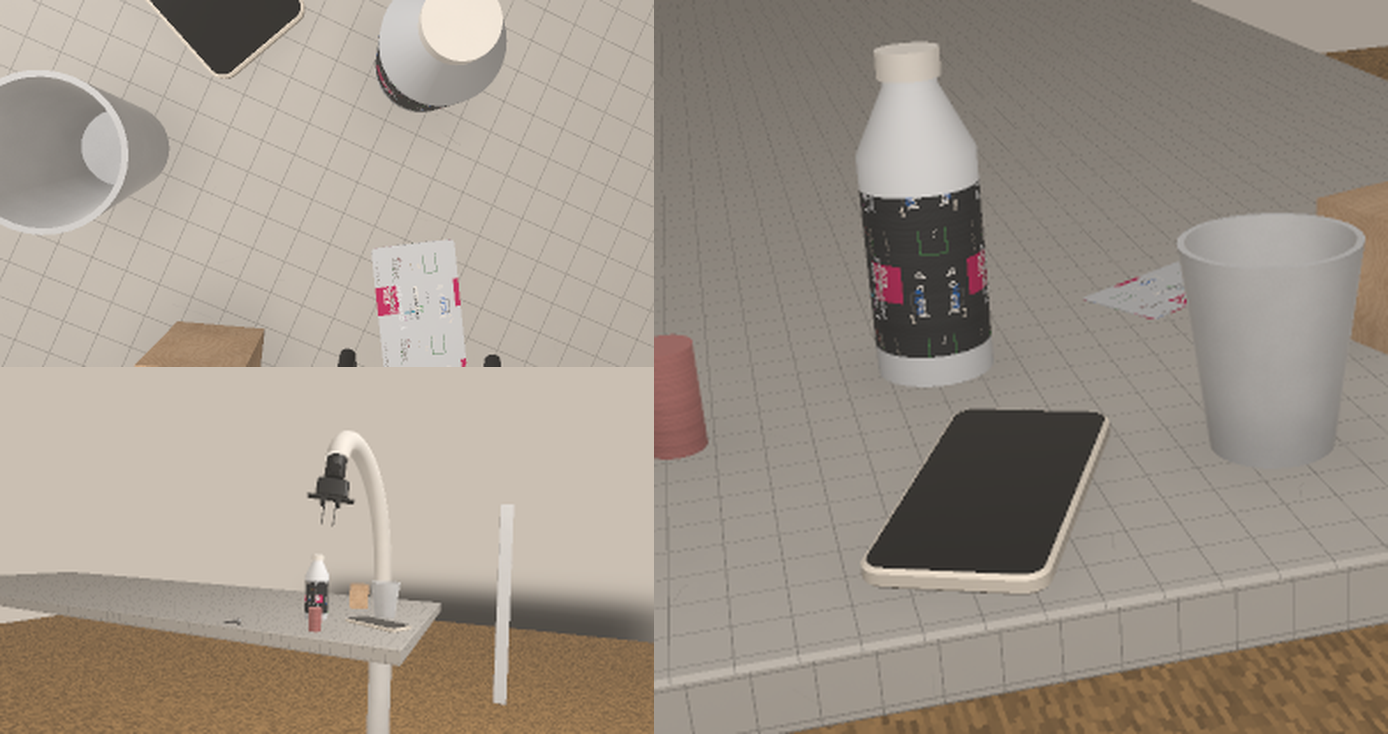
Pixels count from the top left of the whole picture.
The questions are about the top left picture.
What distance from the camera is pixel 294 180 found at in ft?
1.205

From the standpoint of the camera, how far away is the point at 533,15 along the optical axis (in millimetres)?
347

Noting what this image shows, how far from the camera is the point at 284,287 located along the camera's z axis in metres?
0.374

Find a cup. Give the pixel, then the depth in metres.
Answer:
(53,151), 0.346 metres

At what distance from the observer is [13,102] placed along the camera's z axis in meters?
0.300

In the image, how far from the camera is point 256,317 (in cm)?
37.7

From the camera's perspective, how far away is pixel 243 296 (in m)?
0.376

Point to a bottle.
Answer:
(447, 36)

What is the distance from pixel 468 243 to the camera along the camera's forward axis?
1.192 ft

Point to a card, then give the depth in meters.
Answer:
(419,308), 0.369 meters
